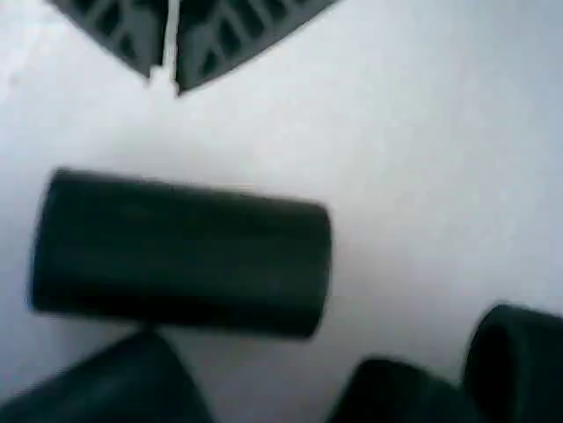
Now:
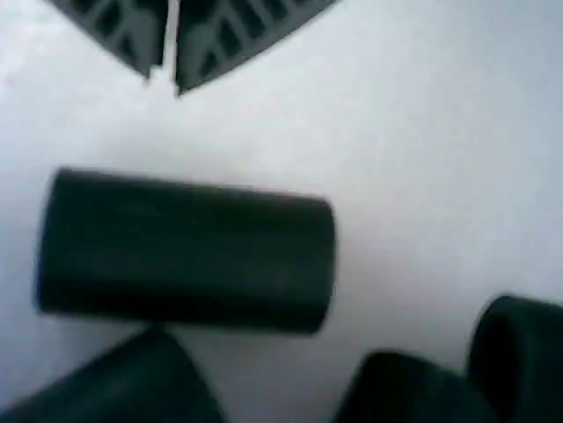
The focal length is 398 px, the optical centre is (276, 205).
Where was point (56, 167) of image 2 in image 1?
[54, 168]
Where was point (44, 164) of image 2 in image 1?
[44, 162]
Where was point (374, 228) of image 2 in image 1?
[371, 233]
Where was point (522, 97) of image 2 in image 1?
[521, 105]
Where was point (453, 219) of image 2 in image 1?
[450, 226]
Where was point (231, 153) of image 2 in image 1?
[230, 155]
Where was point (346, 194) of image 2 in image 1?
[343, 198]
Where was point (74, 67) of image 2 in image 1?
[76, 66]
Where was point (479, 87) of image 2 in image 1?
[478, 94]
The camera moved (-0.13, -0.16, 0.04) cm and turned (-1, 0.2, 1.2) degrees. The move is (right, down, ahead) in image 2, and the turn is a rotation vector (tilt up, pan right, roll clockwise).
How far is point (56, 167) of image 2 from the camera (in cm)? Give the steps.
Match in image 1: (54, 168)
Lens distortion: small
Without the rotation = (54, 168) rotated by (1, -0.2, -1.2) degrees = (51, 166)
Shift in x = 51 - 56 = -5 px, too small to triangulate
Depth ≈ 15.5 cm
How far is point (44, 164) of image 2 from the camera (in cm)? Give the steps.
Match in image 1: (44, 162)
Lens distortion: small
Without the rotation = (44, 162) rotated by (1, -0.2, -1.2) degrees = (41, 160)
Shift in y = 160 - 164 = -4 px, too small to triangulate
Depth ≈ 15.5 cm
